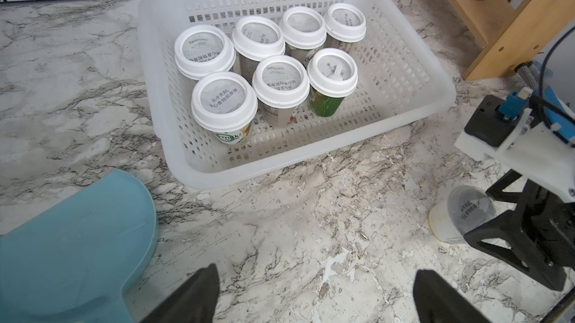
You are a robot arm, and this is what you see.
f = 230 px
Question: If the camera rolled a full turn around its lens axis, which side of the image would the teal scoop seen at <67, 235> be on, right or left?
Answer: left

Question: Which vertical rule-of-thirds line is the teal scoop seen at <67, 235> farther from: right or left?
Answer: right

